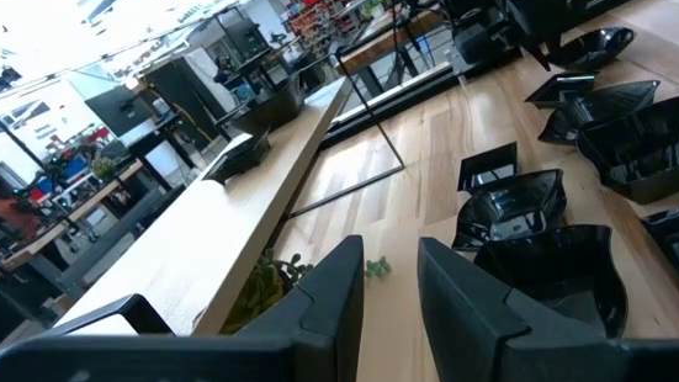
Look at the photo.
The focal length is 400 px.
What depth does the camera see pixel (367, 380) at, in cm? 29.6 cm
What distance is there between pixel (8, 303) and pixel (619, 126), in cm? 450.7 cm
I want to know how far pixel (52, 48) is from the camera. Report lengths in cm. 435.7 cm
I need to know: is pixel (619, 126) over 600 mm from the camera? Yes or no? No
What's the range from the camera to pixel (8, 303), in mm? 3500 mm
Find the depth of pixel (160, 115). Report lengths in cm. 492.9 cm
